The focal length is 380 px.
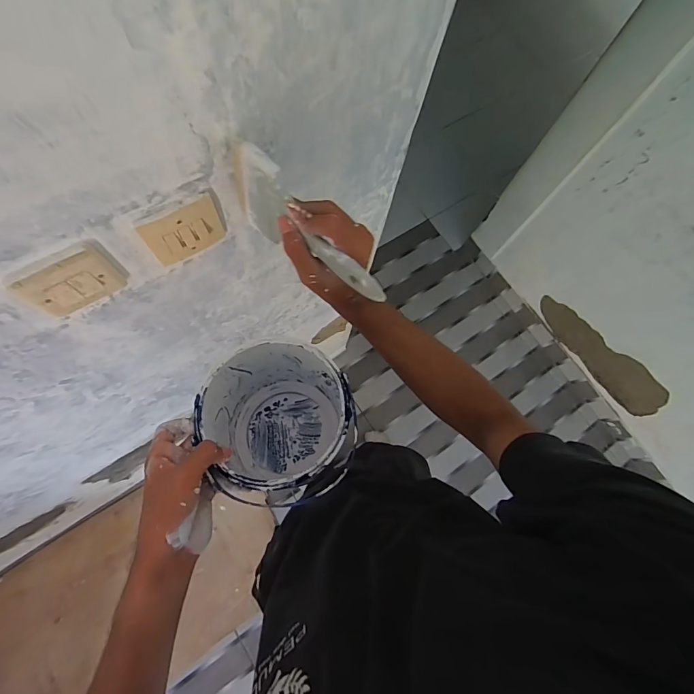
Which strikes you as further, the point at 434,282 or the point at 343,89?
the point at 434,282

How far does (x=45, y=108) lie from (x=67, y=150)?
32 millimetres

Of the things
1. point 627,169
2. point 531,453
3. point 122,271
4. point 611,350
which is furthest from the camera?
point 611,350

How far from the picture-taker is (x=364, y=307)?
449 mm

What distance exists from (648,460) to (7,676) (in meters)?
2.715

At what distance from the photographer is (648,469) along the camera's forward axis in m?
1.741

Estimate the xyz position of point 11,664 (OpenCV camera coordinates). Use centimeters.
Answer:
(-122.8, 116.4, 139.0)

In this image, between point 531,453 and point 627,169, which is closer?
point 531,453

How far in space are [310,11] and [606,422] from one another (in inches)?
80.72

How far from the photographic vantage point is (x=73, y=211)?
31.8 centimetres

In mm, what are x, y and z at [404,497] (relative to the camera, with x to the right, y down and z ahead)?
(72, 189, 475)

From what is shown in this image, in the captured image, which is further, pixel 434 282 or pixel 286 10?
pixel 434 282

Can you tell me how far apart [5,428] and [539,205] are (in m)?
1.674

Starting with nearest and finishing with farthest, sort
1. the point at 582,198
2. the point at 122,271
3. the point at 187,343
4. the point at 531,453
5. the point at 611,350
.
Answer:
the point at 531,453 < the point at 122,271 < the point at 187,343 < the point at 582,198 < the point at 611,350

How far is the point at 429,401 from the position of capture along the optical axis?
474 millimetres

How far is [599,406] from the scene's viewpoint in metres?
1.771

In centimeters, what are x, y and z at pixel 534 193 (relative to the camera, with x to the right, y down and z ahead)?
(72.1, -59.0, 145.8)

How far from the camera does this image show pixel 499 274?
186.8 centimetres

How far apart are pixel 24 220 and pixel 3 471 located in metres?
0.618

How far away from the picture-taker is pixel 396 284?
75.42 inches

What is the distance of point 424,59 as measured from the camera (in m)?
0.407

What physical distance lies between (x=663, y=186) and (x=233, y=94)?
1276 mm

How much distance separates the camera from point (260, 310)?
734mm
